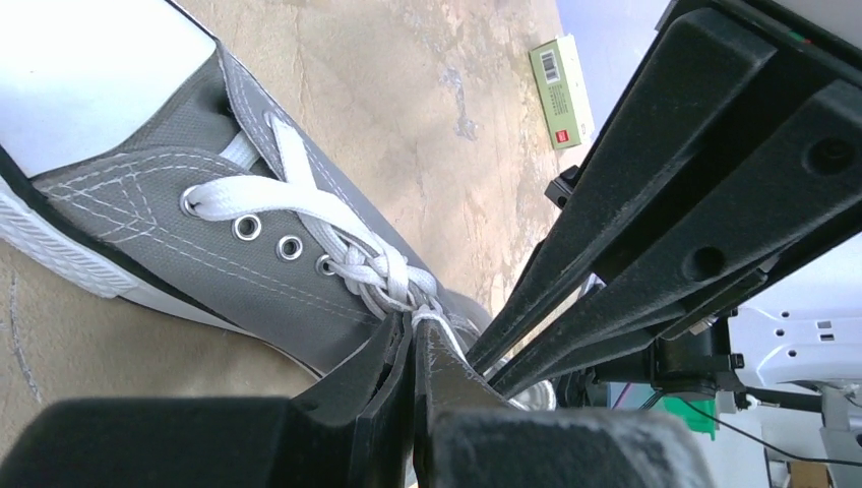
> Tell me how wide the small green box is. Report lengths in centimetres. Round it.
~5 cm
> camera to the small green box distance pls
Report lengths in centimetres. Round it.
~47 cm
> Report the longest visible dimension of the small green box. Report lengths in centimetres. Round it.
~11 cm
